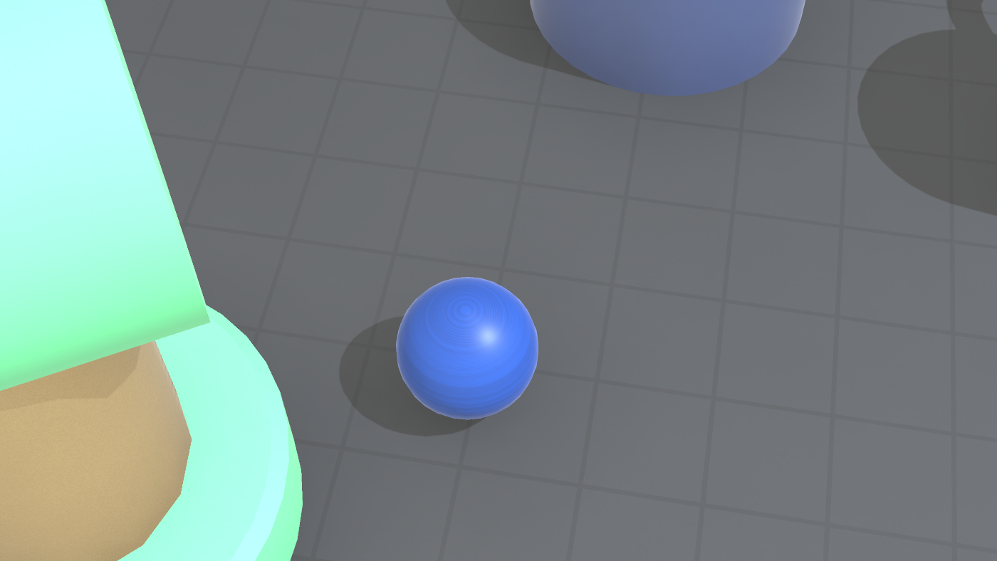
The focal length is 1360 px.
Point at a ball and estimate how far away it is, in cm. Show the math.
Position in the image: (467, 348)
Endpoints: (396, 354), (537, 341)
Apparent size = √((537 − 396)² + (354 − 341)²) = 142 px
Actual size ≈ 3.9 cm
Depth = focal length × actual size / apparent size = 1360 × 3.9 / 142 = 37.4 cm
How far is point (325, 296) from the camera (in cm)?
41.5
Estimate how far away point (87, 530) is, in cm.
31.3
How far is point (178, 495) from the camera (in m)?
0.340
